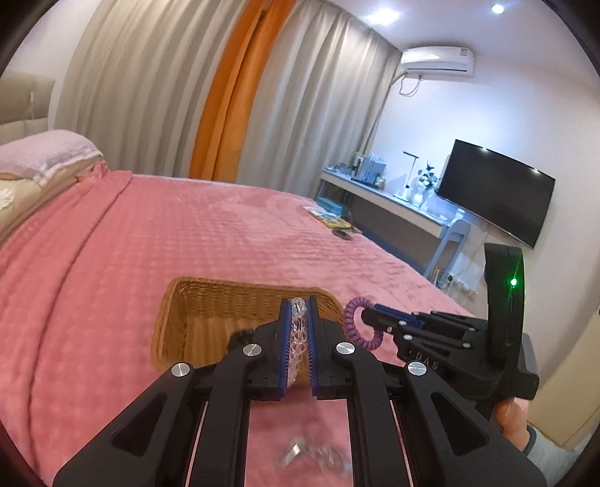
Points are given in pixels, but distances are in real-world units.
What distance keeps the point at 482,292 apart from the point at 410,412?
1.915 m

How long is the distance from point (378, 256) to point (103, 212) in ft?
3.308

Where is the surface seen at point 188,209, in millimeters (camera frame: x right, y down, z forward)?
(-409, -141, 770)

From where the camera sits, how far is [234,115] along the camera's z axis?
5.302ft

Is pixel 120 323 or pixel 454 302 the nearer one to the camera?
pixel 120 323

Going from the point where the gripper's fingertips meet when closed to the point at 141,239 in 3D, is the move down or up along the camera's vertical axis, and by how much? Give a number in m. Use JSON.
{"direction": "up", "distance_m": 0.057}

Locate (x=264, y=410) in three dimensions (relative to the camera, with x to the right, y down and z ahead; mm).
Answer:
(-44, 203, 234)

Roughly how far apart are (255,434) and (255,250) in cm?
47.9

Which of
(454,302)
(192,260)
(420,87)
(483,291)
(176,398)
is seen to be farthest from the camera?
(420,87)

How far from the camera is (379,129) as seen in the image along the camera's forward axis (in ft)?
7.354

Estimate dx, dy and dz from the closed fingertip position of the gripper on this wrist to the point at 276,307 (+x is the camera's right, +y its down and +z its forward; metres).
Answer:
(-0.041, 0.070, 0.265)

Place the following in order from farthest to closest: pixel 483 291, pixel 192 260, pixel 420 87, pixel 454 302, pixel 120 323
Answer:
pixel 420 87 → pixel 483 291 → pixel 454 302 → pixel 192 260 → pixel 120 323

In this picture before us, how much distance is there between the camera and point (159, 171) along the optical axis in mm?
1530

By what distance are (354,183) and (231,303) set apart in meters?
1.710

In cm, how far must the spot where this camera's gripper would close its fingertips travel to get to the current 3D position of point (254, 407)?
20.4

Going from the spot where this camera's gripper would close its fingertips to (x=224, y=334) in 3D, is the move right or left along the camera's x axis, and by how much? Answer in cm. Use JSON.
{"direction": "left", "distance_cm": 11.6}

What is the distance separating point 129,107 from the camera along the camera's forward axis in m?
1.145

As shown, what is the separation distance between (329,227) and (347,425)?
87.0 centimetres

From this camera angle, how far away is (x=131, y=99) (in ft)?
3.684

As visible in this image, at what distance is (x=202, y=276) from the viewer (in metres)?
0.447

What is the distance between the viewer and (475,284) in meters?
1.405

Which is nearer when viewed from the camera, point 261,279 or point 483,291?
point 261,279

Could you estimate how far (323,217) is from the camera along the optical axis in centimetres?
115.6

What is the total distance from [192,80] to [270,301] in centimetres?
182.2

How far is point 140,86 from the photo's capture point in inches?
43.43

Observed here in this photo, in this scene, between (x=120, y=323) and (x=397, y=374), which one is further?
(x=120, y=323)

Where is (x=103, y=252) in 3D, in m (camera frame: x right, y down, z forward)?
(-0.446, 0.010, 0.382)
